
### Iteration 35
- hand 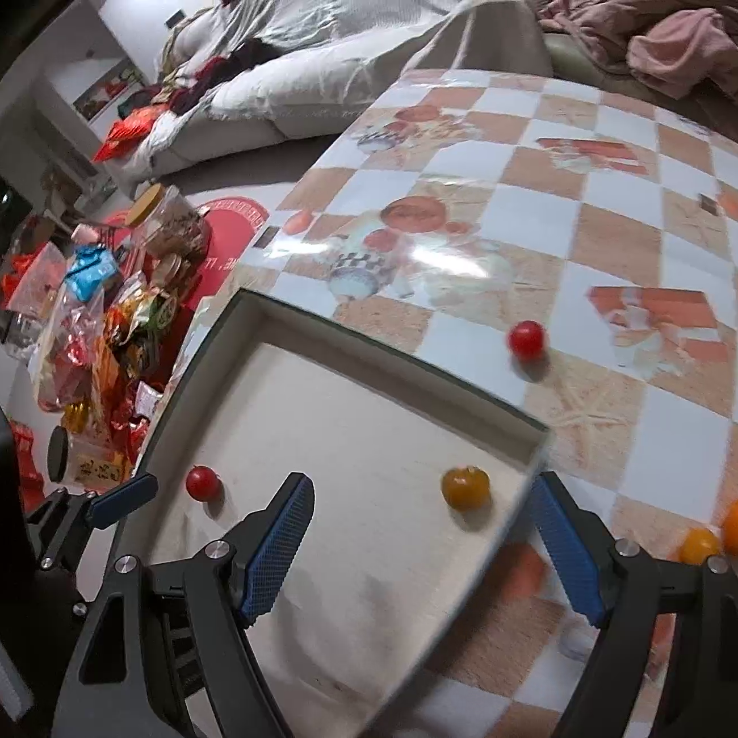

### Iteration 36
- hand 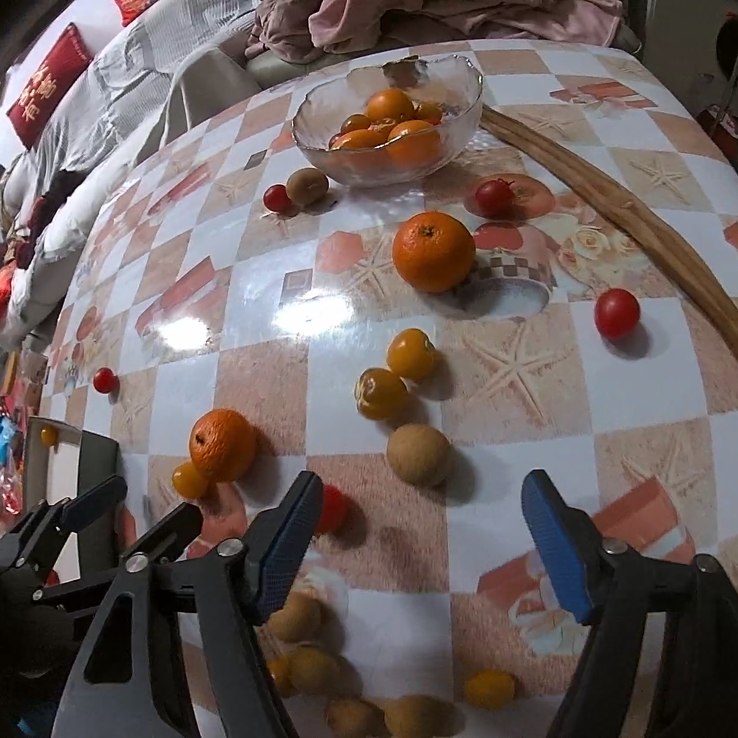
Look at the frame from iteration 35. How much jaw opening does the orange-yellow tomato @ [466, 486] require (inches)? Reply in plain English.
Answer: About 0.9 in.
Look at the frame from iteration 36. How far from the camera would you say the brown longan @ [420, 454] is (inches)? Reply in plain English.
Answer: Roughly 5.0 in.
